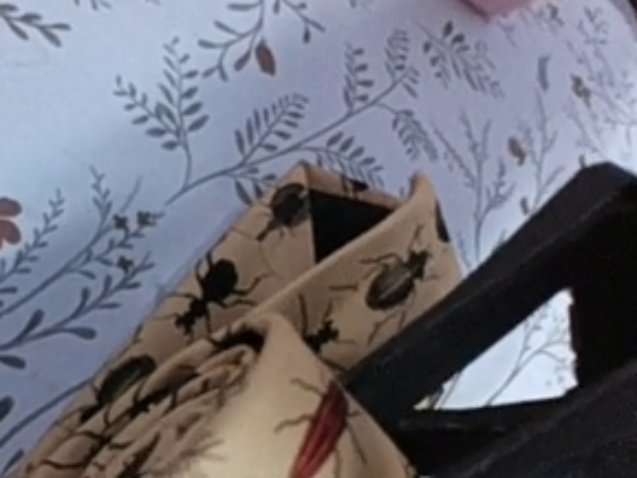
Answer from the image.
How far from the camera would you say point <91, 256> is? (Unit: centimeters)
16.0 cm

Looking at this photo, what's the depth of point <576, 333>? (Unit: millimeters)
147 mm

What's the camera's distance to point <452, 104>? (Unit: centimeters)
28.0 cm

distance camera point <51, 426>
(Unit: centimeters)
14.0 cm

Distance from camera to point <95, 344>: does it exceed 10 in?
no

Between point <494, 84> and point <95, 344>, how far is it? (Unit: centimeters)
21.4 cm

